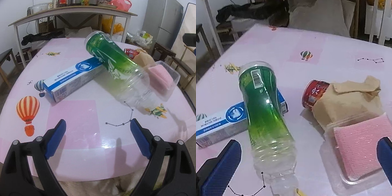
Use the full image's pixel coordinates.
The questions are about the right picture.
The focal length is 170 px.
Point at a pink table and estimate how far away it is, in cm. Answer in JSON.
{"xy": [337, 55], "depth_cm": 48.2}
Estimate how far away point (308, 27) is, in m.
1.20
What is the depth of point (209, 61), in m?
1.43
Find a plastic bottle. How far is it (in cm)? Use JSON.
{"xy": [266, 121], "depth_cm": 23.9}
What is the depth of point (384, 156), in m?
0.10
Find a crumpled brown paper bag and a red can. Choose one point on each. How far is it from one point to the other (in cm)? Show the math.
Crumpled brown paper bag: pixel (351, 99), depth ~ 27.3 cm
Red can: pixel (314, 92), depth ~ 29.6 cm
Gap across the image ~ 6.1 cm
Depth gap = 29.6 - 27.3 = 2.3 cm
Straight-line distance = sqrt(gap across the image**2 + depth gap**2) = sqrt(6.1**2 + 2.3**2) = 6.5 cm
